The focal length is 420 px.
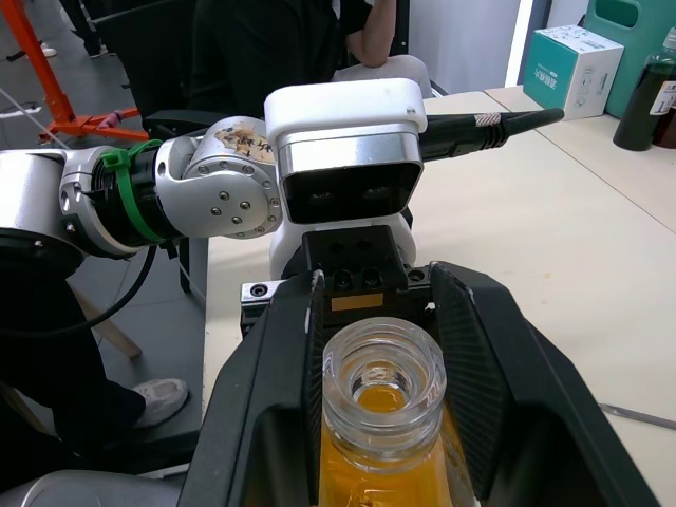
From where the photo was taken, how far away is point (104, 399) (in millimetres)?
905

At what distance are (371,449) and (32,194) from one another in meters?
0.216

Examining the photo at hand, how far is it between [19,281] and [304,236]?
0.182 metres

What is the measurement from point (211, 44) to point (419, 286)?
3.013ft

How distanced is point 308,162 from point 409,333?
4.9cm

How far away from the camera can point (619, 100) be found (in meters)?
0.492

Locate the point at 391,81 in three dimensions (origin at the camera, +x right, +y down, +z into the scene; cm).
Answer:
(1.4, -4.5, 11.1)

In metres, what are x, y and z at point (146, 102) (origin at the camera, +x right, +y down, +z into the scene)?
(-0.518, -0.390, 1.107)

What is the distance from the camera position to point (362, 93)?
0.108 metres

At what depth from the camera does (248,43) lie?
0.826 m

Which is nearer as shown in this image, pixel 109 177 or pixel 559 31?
pixel 109 177

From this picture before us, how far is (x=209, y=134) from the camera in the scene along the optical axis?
217 millimetres

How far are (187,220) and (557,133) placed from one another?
17.78 inches

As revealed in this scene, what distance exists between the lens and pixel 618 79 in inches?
19.11

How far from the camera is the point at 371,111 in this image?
107 mm

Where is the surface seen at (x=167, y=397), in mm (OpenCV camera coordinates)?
(-452, 392, 1083)

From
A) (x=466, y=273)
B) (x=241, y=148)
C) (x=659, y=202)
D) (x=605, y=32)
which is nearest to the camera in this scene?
(x=466, y=273)

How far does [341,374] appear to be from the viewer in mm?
96

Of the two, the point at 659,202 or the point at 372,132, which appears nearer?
the point at 372,132

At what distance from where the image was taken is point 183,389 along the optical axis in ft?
3.653

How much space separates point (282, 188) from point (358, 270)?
0.036m

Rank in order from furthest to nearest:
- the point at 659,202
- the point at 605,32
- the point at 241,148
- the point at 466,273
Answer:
the point at 605,32 > the point at 659,202 > the point at 241,148 > the point at 466,273

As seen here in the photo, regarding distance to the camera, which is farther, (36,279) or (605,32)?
(605,32)
